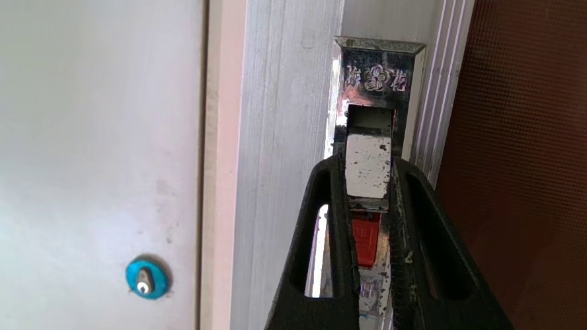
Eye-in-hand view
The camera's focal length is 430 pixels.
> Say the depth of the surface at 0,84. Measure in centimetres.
44.2cm
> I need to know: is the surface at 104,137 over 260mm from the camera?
yes
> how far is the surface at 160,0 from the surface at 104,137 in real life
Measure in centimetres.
14.2cm
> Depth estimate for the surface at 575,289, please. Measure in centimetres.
29.8cm
